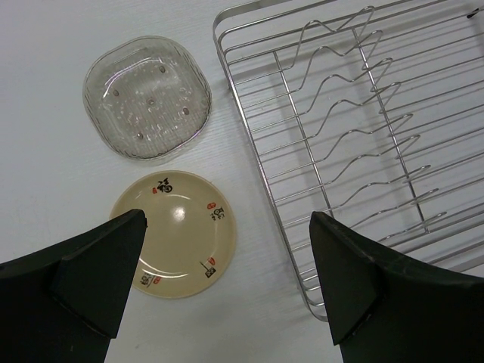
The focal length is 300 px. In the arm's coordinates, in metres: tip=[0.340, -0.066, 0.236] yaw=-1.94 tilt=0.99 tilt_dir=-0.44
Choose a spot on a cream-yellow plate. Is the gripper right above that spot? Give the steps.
Cream-yellow plate: pixel (189, 247)
Going straight down, the gripper lands at: (215, 215)
Gap right in the picture ≈ -0.031 m
Gap up in the picture ≈ -0.040 m
Picture right, in the arm's axes = (cos(yaw), sin(yaw)) = (cos(-1.94), sin(-1.94)) = (-0.361, -0.933)
Picture up, in the arm's axes = (-sin(yaw), cos(yaw)) = (0.933, -0.361)
Move = gap right × picture right + gap up × picture up = -0.031 × (-0.361, -0.933) + (-0.040) × (0.933, -0.361) = (-0.026, 0.043) m
Target = tip + move = (0.340, -0.066) + (-0.026, 0.043) = (0.314, -0.023) m
Distance to move = √((-0.026)² + 0.043²) = 0.050 m
Lined up (within 0.02 m)? 0.050 ≥ 0.02, so no
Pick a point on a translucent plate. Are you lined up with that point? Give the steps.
Translucent plate: pixel (148, 96)
Going straight down, the gripper lands at: (215, 215)
Gap right in the picture ≈ -0.085 m
Gap up in the picture ≈ 0.148 m
Picture right, in the arm's axes = (cos(yaw), sin(yaw)) = (cos(-1.94), sin(-1.94)) = (-0.361, -0.933)
Picture up, in the arm's axes = (-sin(yaw), cos(yaw)) = (0.933, -0.361)
Move = gap right × picture right + gap up × picture up = -0.085 × (-0.361, -0.933) + 0.148 × (0.933, -0.361) = (0.169, 0.026) m
Target = tip + move = (0.340, -0.066) + (0.169, 0.026) = (0.509, -0.040) m
Distance to move = √(0.169² + 0.026²) = 0.171 m
Lined up (within 0.02 m)? 0.171 ≥ 0.02, so no
